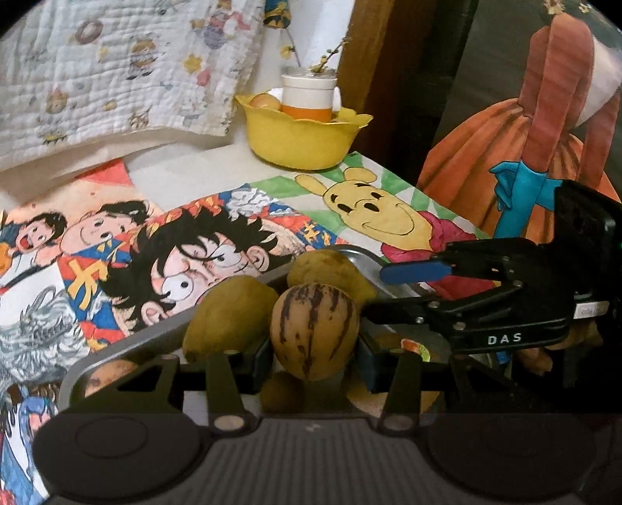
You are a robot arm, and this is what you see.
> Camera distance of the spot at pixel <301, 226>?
Looks like 32.3 centimetres.
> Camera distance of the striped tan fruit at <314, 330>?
Looks like 12.6 centimetres.
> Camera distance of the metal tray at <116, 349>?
Looks like 15.9 centimetres.
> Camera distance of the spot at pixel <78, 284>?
Looks like 19.5 centimetres.
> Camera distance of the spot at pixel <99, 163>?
Looks like 30.4 centimetres.
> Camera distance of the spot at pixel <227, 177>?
Looks like 38.7 centimetres.
